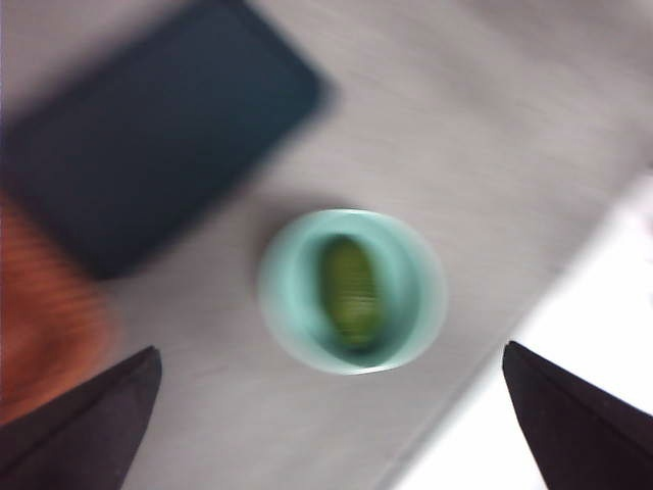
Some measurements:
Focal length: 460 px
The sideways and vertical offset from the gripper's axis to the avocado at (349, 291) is 11 millimeters right and 85 millimeters down.
